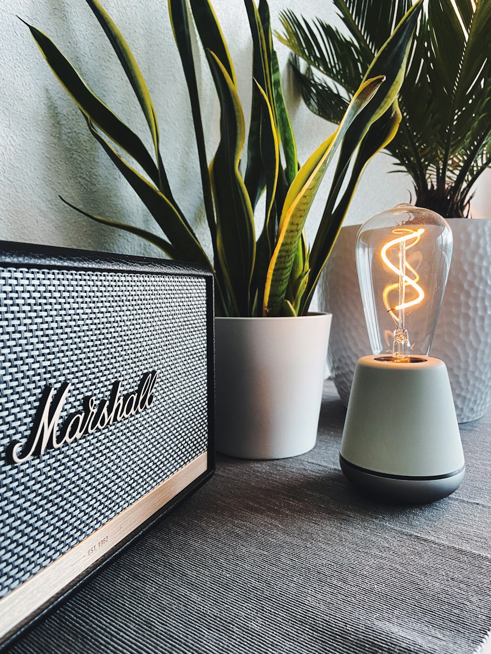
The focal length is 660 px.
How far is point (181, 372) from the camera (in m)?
0.414
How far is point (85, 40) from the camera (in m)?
0.499
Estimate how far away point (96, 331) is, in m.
0.337
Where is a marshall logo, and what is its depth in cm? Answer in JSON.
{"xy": [79, 418], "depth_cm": 32.4}
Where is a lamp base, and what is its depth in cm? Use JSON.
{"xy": [402, 431], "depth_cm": 41.7}
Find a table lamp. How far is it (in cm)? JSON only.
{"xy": [402, 363], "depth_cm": 43.0}
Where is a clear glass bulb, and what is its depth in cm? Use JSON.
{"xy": [403, 278], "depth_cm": 50.8}
